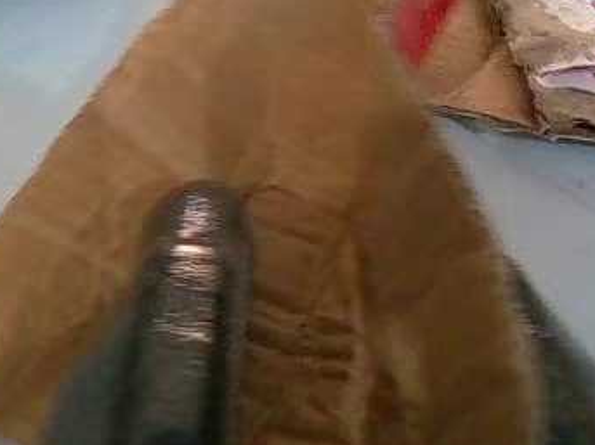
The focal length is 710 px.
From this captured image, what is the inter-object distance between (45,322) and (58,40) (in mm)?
99

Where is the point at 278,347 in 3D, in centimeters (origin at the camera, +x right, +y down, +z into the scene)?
(-0.3, 1.6, 9.2)

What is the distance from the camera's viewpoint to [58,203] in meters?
0.11

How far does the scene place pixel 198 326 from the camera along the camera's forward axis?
0.229 feet

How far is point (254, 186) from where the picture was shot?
113mm

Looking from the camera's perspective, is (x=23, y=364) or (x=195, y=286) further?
(x=23, y=364)

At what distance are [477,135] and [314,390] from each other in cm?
7.7

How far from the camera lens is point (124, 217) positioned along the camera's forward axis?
10.8 cm

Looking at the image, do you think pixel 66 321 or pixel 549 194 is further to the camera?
pixel 549 194

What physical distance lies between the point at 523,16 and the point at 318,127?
69mm

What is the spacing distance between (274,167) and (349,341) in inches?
1.33

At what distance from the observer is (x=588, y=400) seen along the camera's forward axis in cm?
7.2

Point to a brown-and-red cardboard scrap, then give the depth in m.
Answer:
(271, 213), 0.108 m

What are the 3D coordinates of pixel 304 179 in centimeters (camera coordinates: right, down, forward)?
(0.1, -0.7, 11.2)

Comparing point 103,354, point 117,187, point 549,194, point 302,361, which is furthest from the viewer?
point 549,194

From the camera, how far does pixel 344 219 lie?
0.351 feet

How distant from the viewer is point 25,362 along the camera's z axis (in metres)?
0.10

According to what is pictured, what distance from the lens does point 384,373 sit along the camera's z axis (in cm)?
8.8
